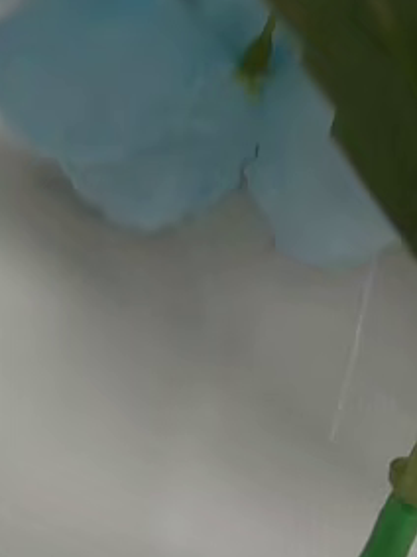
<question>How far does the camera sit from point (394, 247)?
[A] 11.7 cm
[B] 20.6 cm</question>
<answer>A</answer>
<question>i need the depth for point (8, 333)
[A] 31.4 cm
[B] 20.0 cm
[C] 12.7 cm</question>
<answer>C</answer>
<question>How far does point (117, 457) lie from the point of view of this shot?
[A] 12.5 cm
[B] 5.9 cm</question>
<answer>A</answer>
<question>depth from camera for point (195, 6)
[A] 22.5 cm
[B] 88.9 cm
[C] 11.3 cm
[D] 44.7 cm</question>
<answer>C</answer>
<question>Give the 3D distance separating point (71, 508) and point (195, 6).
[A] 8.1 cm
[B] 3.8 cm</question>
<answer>A</answer>
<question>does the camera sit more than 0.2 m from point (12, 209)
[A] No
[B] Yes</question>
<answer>A</answer>
